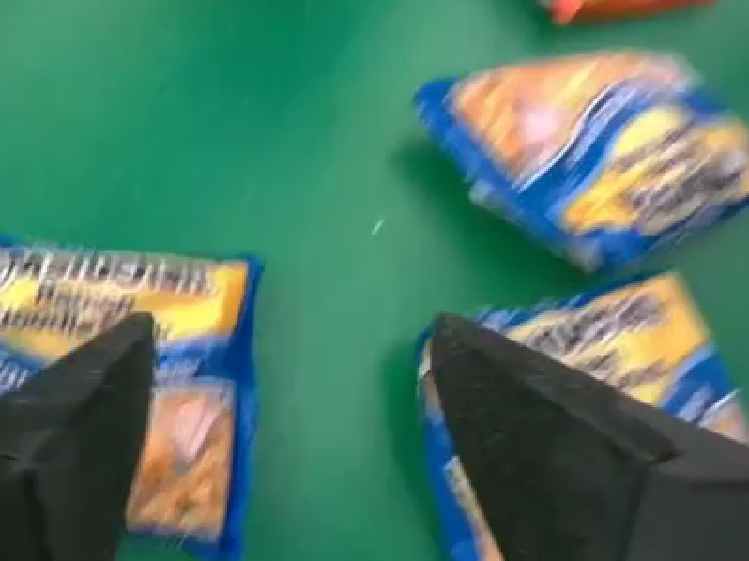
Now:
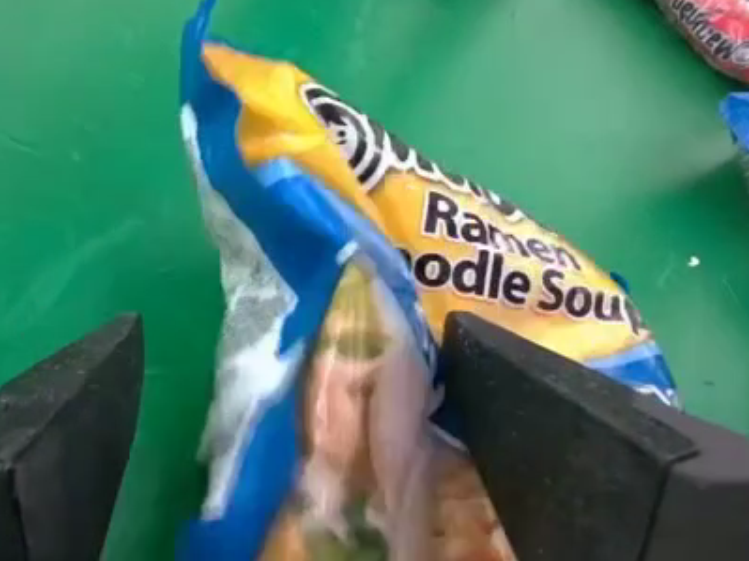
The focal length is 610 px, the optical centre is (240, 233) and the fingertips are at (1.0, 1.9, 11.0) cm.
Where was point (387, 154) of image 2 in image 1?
[13, 271]
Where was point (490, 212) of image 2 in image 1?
[79, 282]
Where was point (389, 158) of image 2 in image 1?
[14, 273]
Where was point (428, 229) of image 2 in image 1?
[37, 302]
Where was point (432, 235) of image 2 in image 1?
[39, 304]
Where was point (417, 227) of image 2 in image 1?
[28, 304]
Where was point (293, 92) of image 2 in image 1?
out of view
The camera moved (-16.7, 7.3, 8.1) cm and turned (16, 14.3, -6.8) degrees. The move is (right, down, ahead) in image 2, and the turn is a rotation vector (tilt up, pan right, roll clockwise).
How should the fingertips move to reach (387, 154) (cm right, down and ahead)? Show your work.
Same point in image 1: (13, 271)
Lens distortion: small
Without the rotation = (13, 271) rotated by (-16, -14.3, 6.8) degrees = (-219, 425)
Disparity in x = -219 - 387 = -606 px
Pixels from centre = -219 - 240 = -459 px
Depth = (focal length * move right - pixels from centre * move ahead) / disparity = (610 * (-16.7) - (-459) * 8.1) / (-606) = (-10187 - (-3717.9)) / (-606) = -6469.1 / (-606) = 10.7 cm
Right of the camera = (x - centre x) * depth / focal length = (387 - 240) * 10.7 / 610 = 2.6 cm
Down from the camera = (y - centre y) * depth / focal length = (154 - 233) * 10.7 / 610 = -1.4 cm
From the fingertips = (right, down, depth) - fingertips = (2.6, -1.4, 10.7) - (1.0, 1.9, 11.0) = (1.6, -3.3, -0.3) cm
Between the fingers? no
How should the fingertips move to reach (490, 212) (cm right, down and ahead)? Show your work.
Same point in image 1: (79, 282)
Lens distortion: small
Without the rotation = (79, 282) rotated by (-16, -14.3, 6.8) degrees = (-134, 445)
Disparity in x = -134 - 490 = -624 px
Pixels from centre = -134 - 240 = -374 px
Depth = (focal length * move right - pixels from centre * move ahead) / disparity = (610 * (-16.7) - (-374) * 8.1) / (-624) = (-10187 - (-3029.4)) / (-624) = -7157.6 / (-624) = 11.5 cm
Right of the camera = (x - centre x) * depth / focal length = (490 - 240) * 11.5 / 610 = 4.7 cm
Down from the camera = (y - centre y) * depth / focal length = (212 - 233) * 11.5 / 610 = -0.4 cm
From the fingertips = (right, down, depth) - fingertips = (4.7, -0.4, 11.5) - (1.0, 1.9, 11.0) = (3.7, -2.3, 0.5) cm
Between the fingers? no
